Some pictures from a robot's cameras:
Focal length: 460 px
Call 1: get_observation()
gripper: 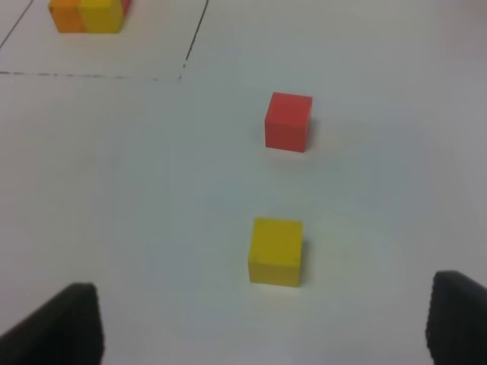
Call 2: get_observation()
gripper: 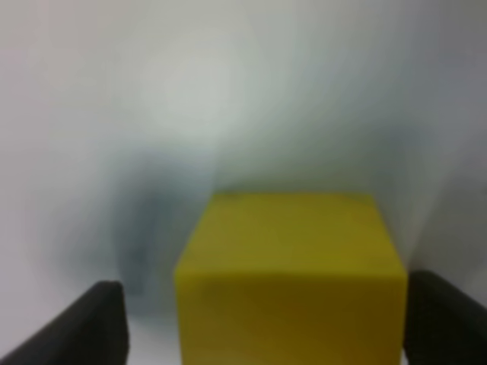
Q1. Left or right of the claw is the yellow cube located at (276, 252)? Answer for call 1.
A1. For the yellow cube located at (276, 252), it's right.

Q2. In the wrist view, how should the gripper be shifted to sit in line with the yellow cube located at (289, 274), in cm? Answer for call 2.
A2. Adjust 0.4 centimeters right and 2.5 centimeters up.

